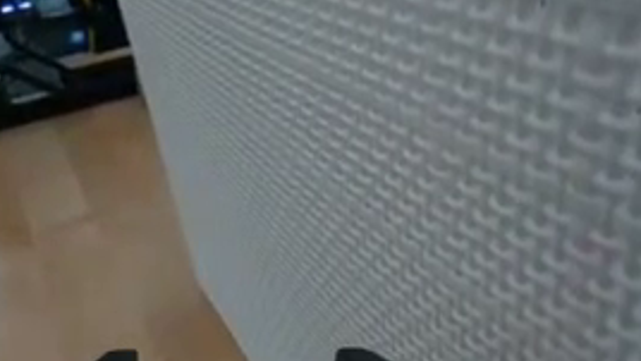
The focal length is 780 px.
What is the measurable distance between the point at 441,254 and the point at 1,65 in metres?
0.650

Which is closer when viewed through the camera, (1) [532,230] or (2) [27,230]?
(1) [532,230]

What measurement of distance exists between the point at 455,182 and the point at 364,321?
0.221ft

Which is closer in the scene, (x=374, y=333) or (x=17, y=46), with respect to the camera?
(x=374, y=333)

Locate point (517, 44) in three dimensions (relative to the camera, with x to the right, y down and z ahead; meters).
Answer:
(0.023, -0.016, 0.103)

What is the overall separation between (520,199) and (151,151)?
0.509m

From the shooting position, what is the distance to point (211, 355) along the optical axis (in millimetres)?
356

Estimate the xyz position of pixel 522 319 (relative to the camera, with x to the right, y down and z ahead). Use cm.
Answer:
(2.9, 2.1, 12.2)

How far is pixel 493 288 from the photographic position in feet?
0.413

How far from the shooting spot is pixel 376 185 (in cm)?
15.2

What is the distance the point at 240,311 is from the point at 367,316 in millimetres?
143

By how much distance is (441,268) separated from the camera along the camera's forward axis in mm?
140

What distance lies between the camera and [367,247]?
0.168 m

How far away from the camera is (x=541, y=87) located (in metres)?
0.102

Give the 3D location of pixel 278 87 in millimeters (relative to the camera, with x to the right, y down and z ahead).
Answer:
(-10, -22, 186)

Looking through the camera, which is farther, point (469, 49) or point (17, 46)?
point (17, 46)

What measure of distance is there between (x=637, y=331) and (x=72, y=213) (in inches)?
17.94

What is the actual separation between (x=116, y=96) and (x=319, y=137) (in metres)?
0.598

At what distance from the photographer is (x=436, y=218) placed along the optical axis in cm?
13.5

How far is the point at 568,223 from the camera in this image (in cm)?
10.6

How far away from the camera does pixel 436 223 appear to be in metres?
0.136

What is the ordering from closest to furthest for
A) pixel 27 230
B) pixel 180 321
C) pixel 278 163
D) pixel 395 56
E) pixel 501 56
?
pixel 501 56 → pixel 395 56 → pixel 278 163 → pixel 180 321 → pixel 27 230

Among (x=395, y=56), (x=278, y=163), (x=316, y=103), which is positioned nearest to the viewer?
(x=395, y=56)
